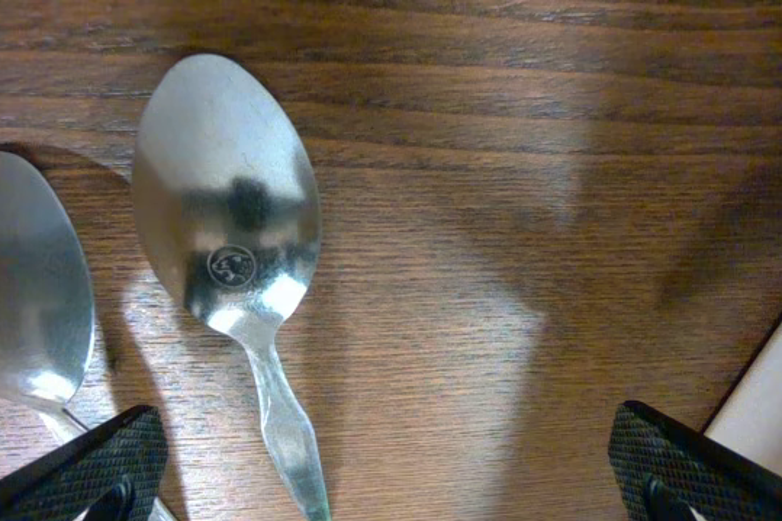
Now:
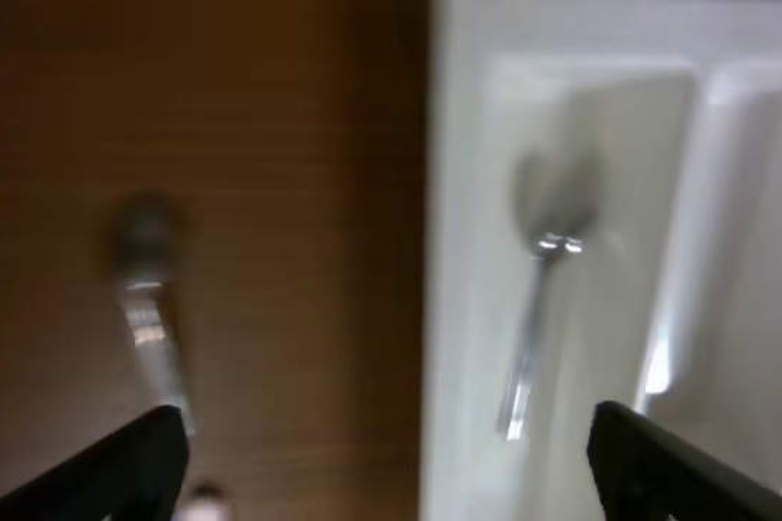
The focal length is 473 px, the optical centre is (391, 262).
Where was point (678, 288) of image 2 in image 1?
out of view
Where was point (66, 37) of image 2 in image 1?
out of view
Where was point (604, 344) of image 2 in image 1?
out of view
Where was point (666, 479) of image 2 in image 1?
on the gripper
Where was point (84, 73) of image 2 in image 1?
out of view
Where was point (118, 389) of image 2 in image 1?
hidden
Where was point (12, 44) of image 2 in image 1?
out of view
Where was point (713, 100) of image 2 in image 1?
out of view
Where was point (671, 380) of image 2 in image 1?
out of view
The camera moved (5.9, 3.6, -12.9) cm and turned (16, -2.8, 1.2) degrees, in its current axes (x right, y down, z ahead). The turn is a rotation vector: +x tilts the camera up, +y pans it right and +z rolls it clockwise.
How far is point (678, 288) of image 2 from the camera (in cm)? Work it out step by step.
Match in image 1: out of view, so can't triangulate
Estimated depth ≈ 23.3 cm
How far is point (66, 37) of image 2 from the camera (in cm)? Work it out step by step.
Match in image 1: out of view, so can't triangulate
Estimated depth ≈ 19.0 cm
